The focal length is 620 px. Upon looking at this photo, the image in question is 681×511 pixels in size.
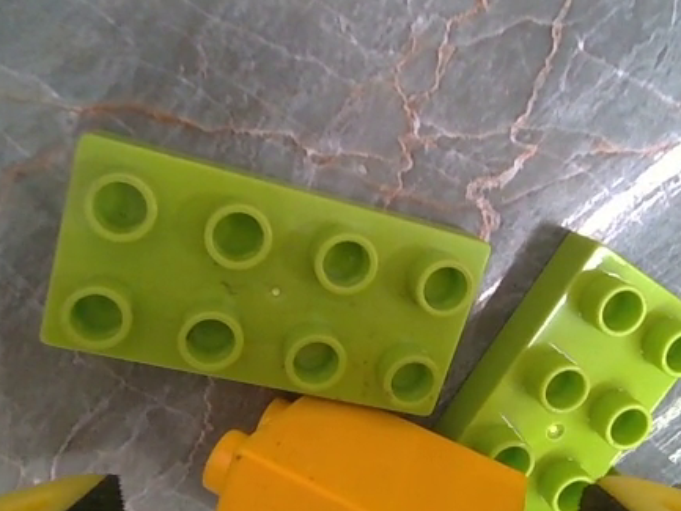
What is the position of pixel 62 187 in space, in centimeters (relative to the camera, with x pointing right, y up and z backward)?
(-4.2, 1.0, -9.3)

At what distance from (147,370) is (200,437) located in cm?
1.6

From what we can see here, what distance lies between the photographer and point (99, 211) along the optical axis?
85 millimetres

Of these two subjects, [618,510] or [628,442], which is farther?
[628,442]

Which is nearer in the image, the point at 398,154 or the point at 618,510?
the point at 618,510

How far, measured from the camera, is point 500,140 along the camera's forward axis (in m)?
0.104

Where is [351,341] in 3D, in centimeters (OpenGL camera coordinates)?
(0.2, -1.4, -9.6)

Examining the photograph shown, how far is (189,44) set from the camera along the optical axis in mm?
92

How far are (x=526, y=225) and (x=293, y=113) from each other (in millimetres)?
45

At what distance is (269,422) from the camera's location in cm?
9.0

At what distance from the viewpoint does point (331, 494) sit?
3.00 inches

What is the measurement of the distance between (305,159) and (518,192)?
0.038m

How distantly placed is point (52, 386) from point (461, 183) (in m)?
0.076

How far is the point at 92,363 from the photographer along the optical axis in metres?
0.101

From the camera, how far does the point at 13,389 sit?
100 millimetres

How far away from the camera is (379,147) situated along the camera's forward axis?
10.1 cm

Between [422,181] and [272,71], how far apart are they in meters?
0.030

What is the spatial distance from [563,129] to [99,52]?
2.96 inches

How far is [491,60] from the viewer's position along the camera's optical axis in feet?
0.330

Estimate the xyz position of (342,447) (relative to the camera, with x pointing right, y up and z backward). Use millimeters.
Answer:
(0, -27, -86)
